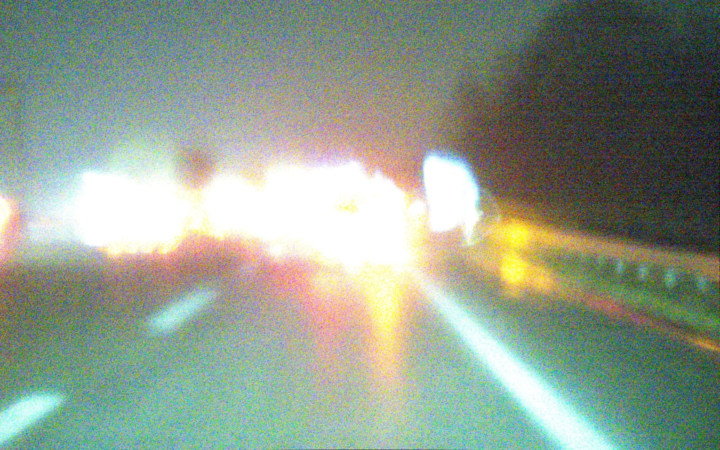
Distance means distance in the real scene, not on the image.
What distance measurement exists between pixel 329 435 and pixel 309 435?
14cm

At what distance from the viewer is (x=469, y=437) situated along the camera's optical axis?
8392mm

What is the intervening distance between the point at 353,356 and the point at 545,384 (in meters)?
2.41

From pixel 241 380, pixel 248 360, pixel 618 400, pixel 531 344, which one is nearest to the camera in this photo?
pixel 618 400

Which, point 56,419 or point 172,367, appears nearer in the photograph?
point 56,419

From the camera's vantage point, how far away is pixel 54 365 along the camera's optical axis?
11.6 meters

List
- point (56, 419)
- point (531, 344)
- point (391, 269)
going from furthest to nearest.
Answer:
point (391, 269) > point (531, 344) > point (56, 419)

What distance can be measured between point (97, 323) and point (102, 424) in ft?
22.5

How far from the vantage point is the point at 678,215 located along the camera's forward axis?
3323 centimetres

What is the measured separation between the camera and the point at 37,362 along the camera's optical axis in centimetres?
1208

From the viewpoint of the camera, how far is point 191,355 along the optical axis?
12712 millimetres

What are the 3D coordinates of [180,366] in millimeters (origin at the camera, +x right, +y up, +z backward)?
(-1636, -1334, -11851)

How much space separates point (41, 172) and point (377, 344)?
52923 millimetres

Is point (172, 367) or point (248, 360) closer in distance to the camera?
point (172, 367)

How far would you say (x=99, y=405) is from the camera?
9505 millimetres

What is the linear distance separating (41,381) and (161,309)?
698 cm

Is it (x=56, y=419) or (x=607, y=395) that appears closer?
(x=56, y=419)

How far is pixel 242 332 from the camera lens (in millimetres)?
14856

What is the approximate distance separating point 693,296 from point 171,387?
1020 centimetres

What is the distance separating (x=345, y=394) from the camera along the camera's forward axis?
10.1m

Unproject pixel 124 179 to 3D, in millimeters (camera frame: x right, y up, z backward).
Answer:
(-9059, 1566, -49901)

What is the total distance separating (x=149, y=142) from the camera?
49.9m

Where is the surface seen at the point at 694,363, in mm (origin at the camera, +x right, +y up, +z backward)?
(3212, -1357, -12243)
